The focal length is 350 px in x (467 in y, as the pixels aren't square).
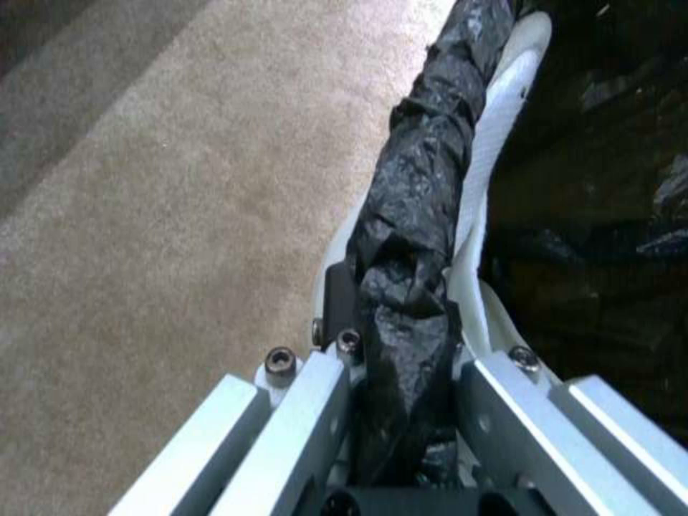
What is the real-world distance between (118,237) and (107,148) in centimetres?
10.8

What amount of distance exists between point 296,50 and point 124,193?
349 millimetres

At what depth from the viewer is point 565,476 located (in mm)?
62

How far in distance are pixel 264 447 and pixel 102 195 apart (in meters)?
0.496

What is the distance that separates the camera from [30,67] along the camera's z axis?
1.602ft

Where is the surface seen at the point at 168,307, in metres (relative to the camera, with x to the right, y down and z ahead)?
(-0.214, 0.047, 0.427)

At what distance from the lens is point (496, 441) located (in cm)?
8.0

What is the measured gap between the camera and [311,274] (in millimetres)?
492

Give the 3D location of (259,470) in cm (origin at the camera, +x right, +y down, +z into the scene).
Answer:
(-1.5, 2.9, 6.3)

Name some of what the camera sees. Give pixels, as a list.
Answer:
- black bag (416, 214)

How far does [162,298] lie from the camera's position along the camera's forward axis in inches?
16.89

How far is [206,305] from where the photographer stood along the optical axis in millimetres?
440

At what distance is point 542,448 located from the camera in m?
0.067

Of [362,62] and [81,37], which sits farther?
[362,62]

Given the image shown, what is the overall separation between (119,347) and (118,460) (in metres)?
0.092

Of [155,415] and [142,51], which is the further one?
[142,51]

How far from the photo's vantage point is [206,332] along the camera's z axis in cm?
42.9

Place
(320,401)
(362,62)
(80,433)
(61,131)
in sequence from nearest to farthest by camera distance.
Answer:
1. (320,401)
2. (80,433)
3. (61,131)
4. (362,62)
